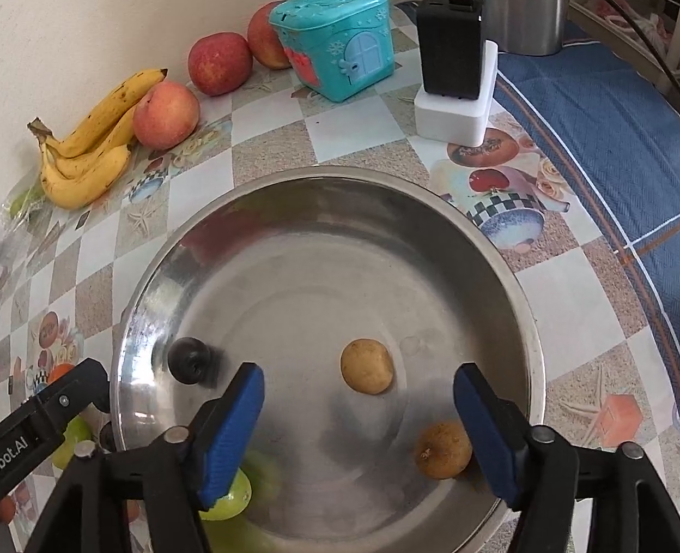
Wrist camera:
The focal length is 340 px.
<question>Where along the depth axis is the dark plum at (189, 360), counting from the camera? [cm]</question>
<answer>Estimated at 17.4 centimeters.</answer>
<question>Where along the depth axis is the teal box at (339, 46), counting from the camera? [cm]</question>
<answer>Estimated at 20.6 centimeters.</answer>
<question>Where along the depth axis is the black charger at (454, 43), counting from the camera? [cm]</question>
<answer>Estimated at 15.0 centimeters.</answer>
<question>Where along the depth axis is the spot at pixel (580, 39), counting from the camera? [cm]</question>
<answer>Estimated at 23.7 centimeters.</answer>
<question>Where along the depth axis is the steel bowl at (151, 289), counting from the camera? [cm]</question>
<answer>Estimated at 19.0 centimeters.</answer>
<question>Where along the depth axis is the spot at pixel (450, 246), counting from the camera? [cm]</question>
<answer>Estimated at 15.7 centimeters.</answer>
